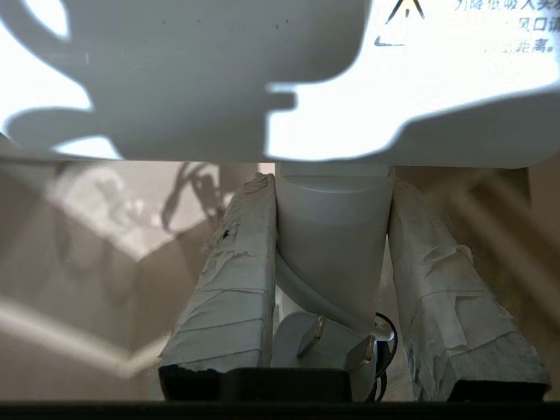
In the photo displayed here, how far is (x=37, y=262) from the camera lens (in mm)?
299

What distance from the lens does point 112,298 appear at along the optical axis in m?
0.33

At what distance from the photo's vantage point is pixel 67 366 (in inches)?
11.14

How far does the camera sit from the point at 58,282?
30.4 cm

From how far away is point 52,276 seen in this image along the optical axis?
0.30m

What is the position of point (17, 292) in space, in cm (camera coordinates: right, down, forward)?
(-18.7, 5.9, 27.6)

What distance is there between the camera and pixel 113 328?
32.2 centimetres

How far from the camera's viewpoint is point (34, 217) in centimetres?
30.3

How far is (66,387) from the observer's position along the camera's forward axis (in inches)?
10.86

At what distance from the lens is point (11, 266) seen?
0.28 metres

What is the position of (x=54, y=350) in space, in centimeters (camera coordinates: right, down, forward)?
(-16.3, 10.2, 27.9)

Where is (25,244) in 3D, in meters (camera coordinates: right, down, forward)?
(-0.195, 0.026, 0.296)
